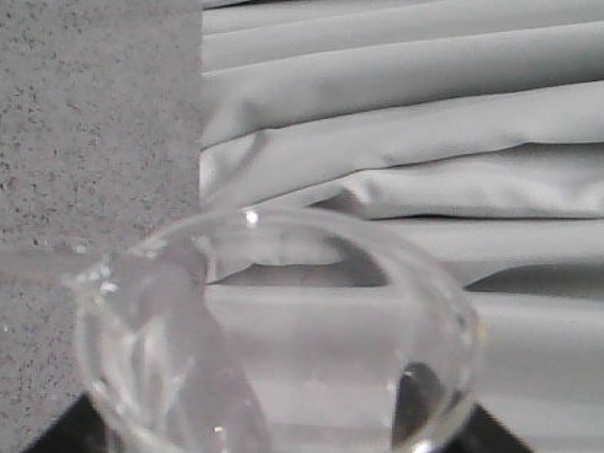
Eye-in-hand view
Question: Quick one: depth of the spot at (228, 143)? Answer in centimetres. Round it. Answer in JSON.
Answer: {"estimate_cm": 59}

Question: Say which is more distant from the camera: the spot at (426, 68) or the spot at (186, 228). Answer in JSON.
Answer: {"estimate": "spot at (426, 68)"}

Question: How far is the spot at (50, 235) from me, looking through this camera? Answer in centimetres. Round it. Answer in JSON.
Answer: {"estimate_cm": 39}

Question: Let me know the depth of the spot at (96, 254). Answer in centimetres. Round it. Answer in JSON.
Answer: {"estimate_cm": 42}

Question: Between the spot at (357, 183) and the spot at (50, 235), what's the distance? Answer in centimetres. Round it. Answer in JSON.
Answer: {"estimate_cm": 22}

